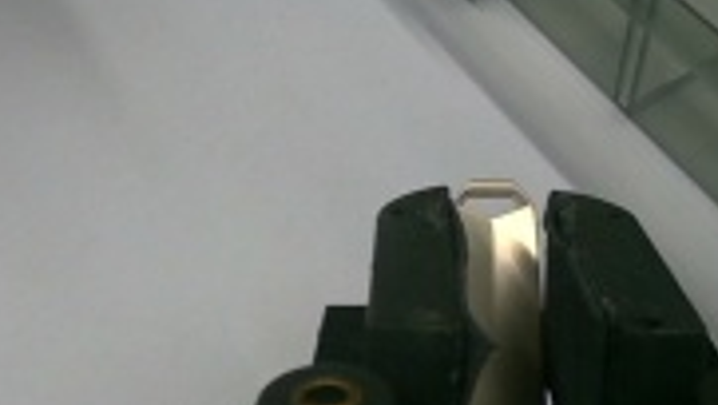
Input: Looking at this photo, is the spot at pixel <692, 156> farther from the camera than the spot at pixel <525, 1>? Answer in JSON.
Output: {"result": false}
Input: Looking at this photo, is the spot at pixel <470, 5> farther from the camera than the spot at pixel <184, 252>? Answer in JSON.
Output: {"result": true}
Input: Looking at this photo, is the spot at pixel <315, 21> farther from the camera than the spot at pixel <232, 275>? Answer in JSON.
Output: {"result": true}
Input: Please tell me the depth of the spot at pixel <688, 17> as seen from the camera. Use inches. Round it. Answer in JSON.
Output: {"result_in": 6}
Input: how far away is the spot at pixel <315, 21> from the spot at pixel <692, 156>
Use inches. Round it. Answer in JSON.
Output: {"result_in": 4}
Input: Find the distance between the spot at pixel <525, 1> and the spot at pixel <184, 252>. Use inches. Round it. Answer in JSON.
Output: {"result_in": 4}
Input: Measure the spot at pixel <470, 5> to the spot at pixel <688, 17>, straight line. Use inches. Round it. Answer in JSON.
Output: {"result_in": 3}
